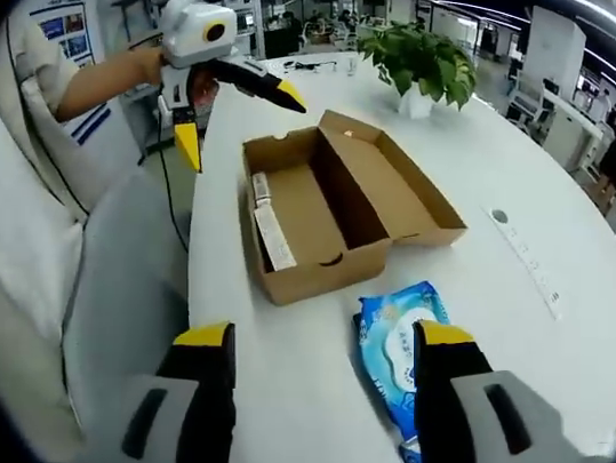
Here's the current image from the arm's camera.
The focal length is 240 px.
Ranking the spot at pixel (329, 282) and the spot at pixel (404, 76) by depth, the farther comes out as the spot at pixel (404, 76).
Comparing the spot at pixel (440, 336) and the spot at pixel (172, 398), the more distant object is the spot at pixel (440, 336).
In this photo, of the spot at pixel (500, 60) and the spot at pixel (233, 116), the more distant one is the spot at pixel (500, 60).
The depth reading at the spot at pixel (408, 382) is 209 millimeters.
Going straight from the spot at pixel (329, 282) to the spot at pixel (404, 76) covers 546 millimeters.
